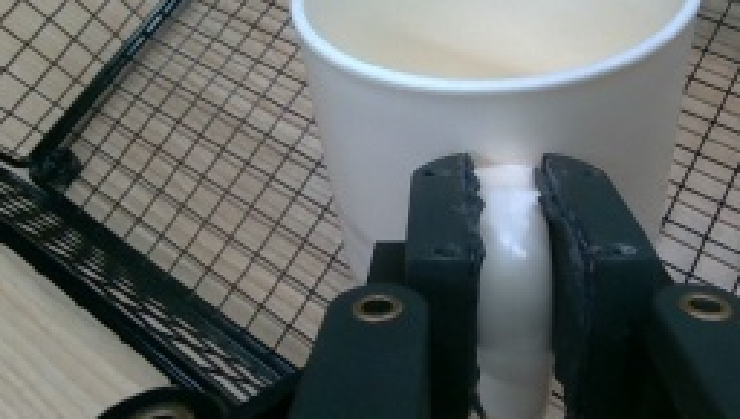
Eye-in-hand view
Quick one: depth of the point at 13,99 in inches? Digits only.
12.0
Which is further off, the point at 183,117 or the point at 267,345?
point at 183,117
Could you work out the distance between the point at 212,21 and the point at 200,140 in inches? Digits only.
2.4
How far is the point at 183,117 to the point at 108,93 in inches? Digits only.
1.7
Say how far the point at 267,345 is from the point at 13,99. Use inches. Digits only.
7.2
Is it more than 20 inches from the camera to the point at 177,148? (Y/N)
N.
